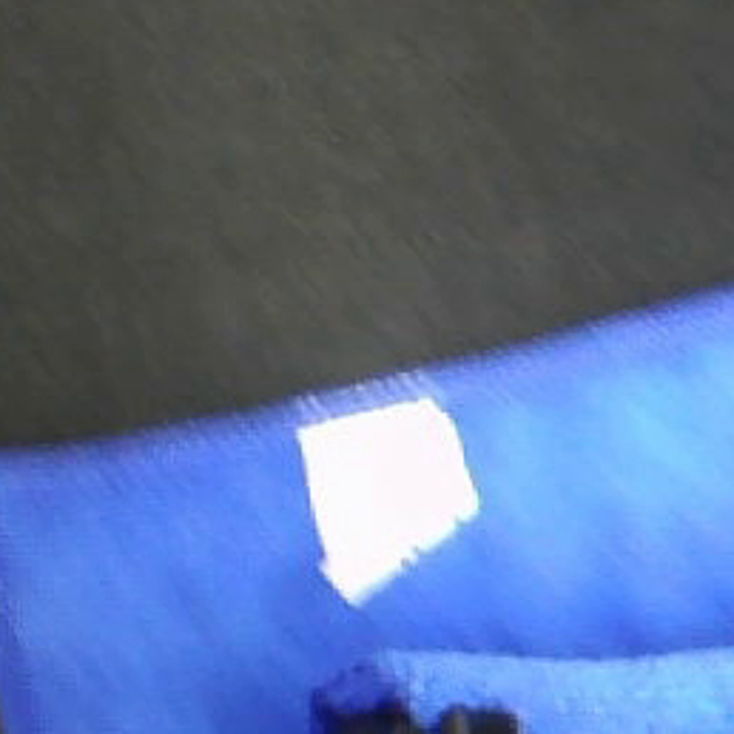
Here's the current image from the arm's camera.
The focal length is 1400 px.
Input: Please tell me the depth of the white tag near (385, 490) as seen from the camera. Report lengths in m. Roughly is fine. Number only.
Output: 0.24
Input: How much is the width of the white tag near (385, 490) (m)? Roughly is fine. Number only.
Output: 0.03
